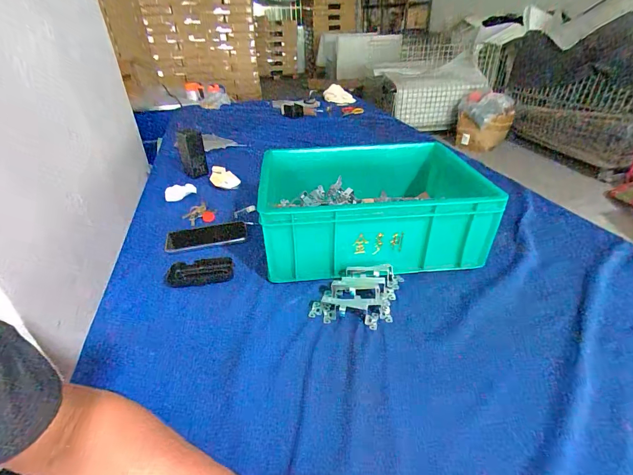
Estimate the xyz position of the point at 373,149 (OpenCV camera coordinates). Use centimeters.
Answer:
(13.1, -20.1, 76.3)

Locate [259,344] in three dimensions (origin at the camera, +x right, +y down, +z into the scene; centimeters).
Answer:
(-9.0, 16.7, 52.3)

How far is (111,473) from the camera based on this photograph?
0.953 feet

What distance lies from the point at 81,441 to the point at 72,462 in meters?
0.02

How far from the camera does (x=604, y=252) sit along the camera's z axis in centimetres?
64.0

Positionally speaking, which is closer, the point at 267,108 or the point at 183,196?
the point at 183,196

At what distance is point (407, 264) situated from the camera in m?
0.60

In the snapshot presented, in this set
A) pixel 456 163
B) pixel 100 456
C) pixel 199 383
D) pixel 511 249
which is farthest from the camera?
pixel 456 163

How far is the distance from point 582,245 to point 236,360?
2.256ft

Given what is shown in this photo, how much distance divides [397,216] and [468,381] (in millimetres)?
253

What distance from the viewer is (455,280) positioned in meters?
0.59

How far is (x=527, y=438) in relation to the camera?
0.39 meters

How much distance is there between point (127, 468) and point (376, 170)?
70.2cm

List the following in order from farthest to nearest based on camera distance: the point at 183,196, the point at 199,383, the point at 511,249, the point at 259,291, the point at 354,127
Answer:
1. the point at 354,127
2. the point at 183,196
3. the point at 511,249
4. the point at 259,291
5. the point at 199,383

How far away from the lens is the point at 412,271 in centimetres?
60.0

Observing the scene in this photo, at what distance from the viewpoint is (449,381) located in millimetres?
448

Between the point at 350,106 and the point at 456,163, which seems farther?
the point at 350,106

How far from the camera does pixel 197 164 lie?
3.348 ft

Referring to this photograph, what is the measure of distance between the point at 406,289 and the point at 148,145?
4.730 ft

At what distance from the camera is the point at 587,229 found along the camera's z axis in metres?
0.70

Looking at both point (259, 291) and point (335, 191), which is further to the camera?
point (335, 191)

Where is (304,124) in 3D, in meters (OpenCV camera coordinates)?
(-0.062, -0.572, 1.681)

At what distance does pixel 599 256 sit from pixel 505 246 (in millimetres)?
168
